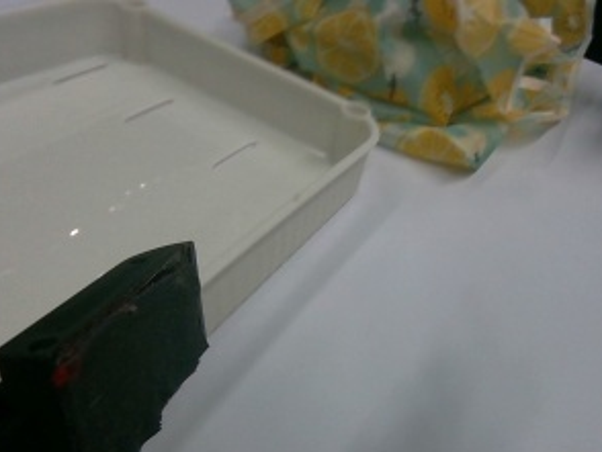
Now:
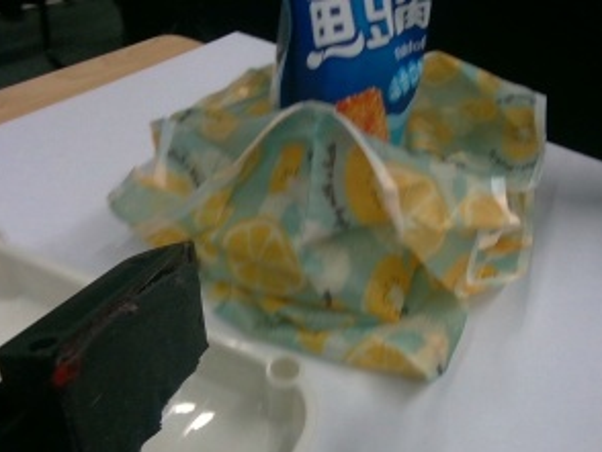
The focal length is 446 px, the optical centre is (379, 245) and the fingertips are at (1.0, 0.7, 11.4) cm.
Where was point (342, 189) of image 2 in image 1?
out of view
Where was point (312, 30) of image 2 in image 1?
out of view
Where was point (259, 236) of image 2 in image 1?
[346, 19]
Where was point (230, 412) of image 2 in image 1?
[301, 157]
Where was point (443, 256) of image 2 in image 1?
[493, 58]
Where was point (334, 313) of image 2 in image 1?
[395, 106]
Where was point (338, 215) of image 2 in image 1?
[413, 4]
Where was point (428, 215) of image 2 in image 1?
[486, 11]
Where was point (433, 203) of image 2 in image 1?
[491, 5]
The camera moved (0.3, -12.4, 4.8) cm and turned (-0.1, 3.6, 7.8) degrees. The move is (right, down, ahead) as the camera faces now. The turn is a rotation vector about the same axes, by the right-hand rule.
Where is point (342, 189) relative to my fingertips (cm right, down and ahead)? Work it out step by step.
Match in image 1: out of view, so can't triangulate
Estimated depth ≈ 19.9 cm
Right of the camera = (x - centre x) · depth / focal length = (342 - 379) · 19.9 / 446 = -1.7 cm
Down from the camera = (y - centre y) · depth / focal length = (189 - 245) · 19.9 / 446 = -2.5 cm
From the fingertips = (right, down, depth) - fingertips = (-1.7, -2.5, 19.9) - (1.0, 0.7, 11.4) = (-2.7, -3.2, 8.5) cm
Between the fingers? no
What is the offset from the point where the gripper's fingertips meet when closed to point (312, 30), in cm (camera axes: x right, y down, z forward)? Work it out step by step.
Match in image 1: out of view, so can't triangulate
Estimated depth ≈ 20.3 cm
Right of the camera = (x - centre x) · depth / focal length = (312 - 379) · 20.3 / 446 = -3.0 cm
Down from the camera = (y - centre y) · depth / focal length = (30 - 245) · 20.3 / 446 = -9.8 cm
From the fingertips = (right, down, depth) - fingertips = (-3.0, -9.8, 20.3) - (1.0, 0.7, 11.4) = (-4.0, -10.5, 8.9) cm
Between the fingers? no
